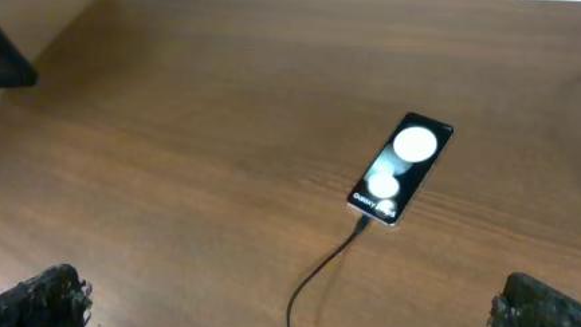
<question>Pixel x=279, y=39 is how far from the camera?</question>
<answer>79.2cm.</answer>
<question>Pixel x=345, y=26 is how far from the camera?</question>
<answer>76.2cm.</answer>
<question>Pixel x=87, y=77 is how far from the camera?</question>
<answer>89.3cm.</answer>
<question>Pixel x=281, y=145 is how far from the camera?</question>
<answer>65.1cm.</answer>
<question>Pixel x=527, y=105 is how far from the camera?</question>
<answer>57.3cm.</answer>
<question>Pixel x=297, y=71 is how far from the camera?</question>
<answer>73.1cm.</answer>
